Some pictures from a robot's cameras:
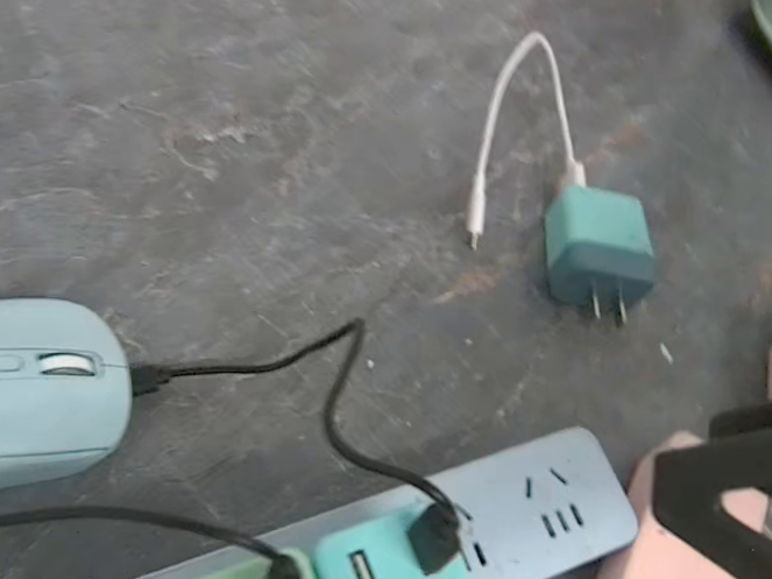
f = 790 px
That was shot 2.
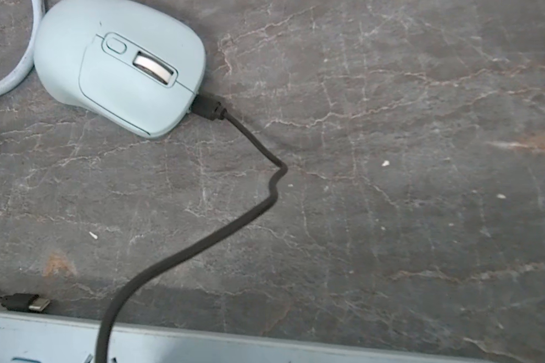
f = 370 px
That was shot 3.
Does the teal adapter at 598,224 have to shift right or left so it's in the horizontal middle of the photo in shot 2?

left

